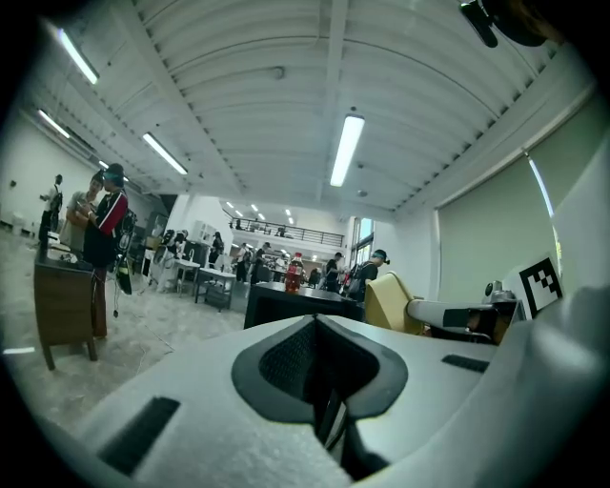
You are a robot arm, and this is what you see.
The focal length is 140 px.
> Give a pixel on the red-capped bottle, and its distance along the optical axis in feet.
(x=294, y=273), 2 ft
